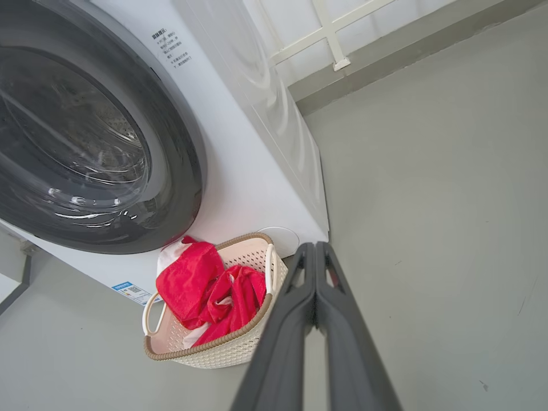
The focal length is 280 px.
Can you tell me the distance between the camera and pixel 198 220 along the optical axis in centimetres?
59.2

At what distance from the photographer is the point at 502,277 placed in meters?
0.387

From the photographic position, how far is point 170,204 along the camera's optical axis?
20.04 inches

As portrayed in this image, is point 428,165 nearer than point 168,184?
No

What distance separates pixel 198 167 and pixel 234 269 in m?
0.263

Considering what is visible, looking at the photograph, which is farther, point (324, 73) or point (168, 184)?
point (324, 73)

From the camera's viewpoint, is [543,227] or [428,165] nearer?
[543,227]

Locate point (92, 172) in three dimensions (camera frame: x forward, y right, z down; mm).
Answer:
(597, -366, -66)

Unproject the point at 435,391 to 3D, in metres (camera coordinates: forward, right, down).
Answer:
(0.343, 0.214, 0.248)

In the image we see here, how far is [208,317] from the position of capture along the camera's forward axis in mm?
589

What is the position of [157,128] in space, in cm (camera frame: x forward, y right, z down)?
(42.0, -16.8, -11.1)

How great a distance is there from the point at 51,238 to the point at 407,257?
0.707 meters

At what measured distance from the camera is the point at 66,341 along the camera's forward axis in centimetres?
102.6

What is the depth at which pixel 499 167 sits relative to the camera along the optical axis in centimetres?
51.5

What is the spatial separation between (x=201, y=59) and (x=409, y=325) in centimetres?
50.2

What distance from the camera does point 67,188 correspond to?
1.958 ft

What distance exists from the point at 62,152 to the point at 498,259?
2.650 feet

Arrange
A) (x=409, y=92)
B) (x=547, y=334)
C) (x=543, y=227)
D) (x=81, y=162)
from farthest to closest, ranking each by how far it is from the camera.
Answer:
(x=409, y=92) > (x=81, y=162) > (x=543, y=227) > (x=547, y=334)

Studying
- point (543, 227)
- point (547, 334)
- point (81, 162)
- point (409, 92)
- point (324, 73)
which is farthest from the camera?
point (324, 73)

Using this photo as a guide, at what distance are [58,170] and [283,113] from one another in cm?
48.5

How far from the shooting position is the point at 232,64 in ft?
1.517

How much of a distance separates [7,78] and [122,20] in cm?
23.2

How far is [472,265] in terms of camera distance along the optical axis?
423 millimetres
